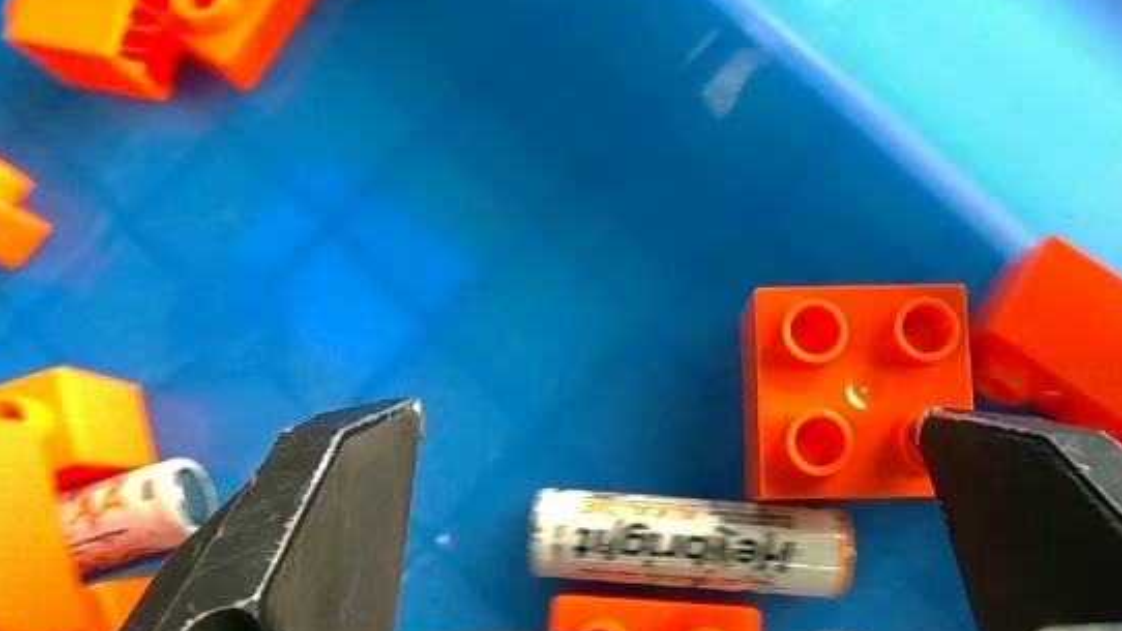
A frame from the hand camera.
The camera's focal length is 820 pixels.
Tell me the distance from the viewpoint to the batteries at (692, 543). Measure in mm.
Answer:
About 118 millimetres from the camera.
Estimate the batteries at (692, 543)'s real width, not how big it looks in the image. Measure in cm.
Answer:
Just about 1.3 centimetres.
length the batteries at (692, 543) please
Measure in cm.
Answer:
It measures roughly 4.7 centimetres.
